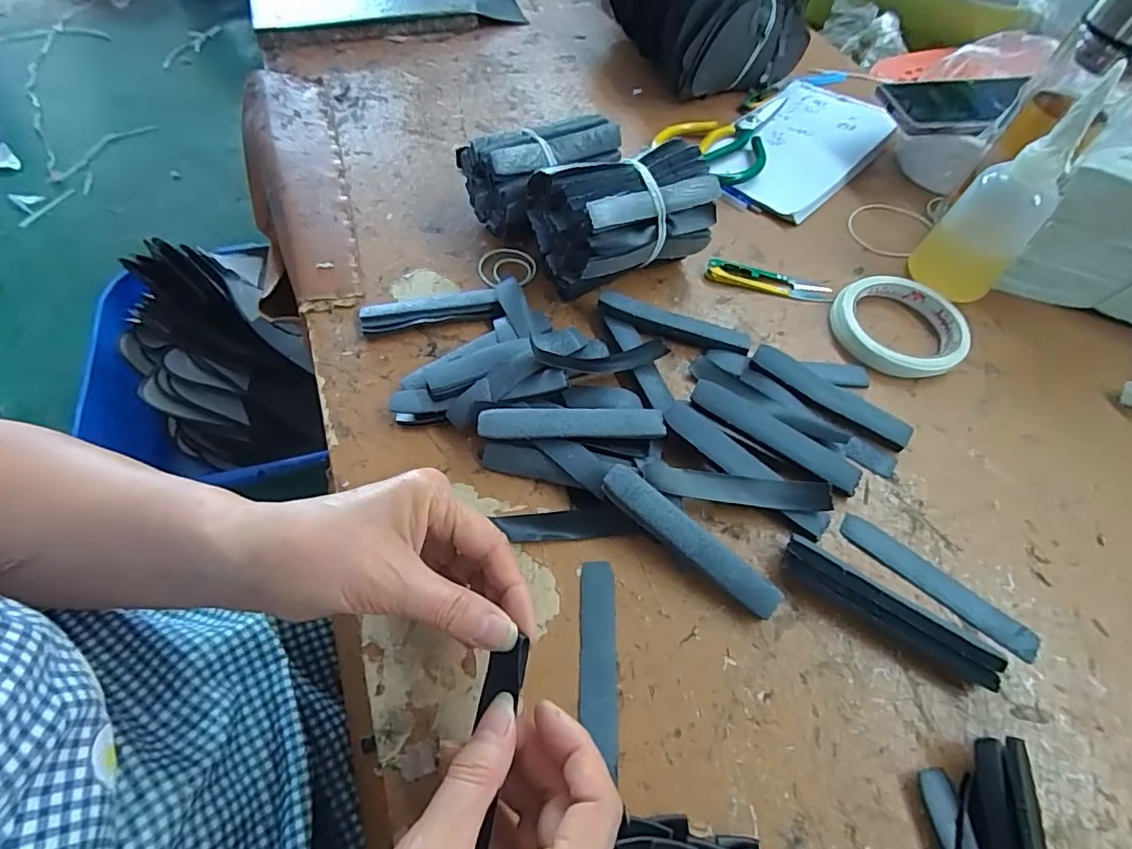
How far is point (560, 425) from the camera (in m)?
0.341
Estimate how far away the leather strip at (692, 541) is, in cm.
31.4
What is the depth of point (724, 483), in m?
0.333
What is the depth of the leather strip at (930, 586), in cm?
32.5
